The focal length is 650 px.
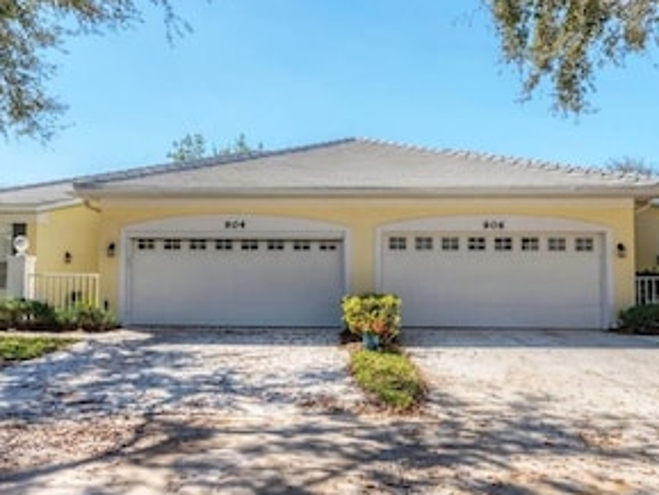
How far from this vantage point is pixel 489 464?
4.62 meters

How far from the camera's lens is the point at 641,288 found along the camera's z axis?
14.2 m

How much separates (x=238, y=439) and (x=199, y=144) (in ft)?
109

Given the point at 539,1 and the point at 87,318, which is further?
the point at 87,318

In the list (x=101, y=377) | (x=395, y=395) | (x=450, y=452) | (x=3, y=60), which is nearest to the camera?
(x=450, y=452)

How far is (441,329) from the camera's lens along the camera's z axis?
13.3 meters

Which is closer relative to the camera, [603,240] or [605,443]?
[605,443]

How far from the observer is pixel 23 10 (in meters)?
10.8

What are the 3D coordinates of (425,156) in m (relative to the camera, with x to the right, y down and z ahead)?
(2.28, -2.15, 15.56)

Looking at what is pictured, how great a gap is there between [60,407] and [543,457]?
177 inches

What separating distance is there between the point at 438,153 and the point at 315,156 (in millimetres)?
2951

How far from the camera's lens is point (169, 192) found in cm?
1312

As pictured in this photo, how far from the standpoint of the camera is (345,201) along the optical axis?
13370mm

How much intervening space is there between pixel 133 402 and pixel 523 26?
721 cm

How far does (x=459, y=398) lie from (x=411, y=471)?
261 cm

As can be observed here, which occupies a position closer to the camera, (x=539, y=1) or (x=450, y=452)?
(x=450, y=452)

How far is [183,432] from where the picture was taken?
543 cm

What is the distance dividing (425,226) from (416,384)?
21.6 feet

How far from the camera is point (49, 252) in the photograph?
15.0m

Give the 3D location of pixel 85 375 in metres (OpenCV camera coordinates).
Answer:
(-3.05, 1.61, 8.11)

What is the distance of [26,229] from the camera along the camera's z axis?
594 inches

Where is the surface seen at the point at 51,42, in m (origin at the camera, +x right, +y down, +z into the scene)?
(-4.88, -3.58, 11.49)

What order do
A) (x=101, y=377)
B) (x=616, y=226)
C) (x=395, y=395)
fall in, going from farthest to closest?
(x=616, y=226) > (x=101, y=377) > (x=395, y=395)
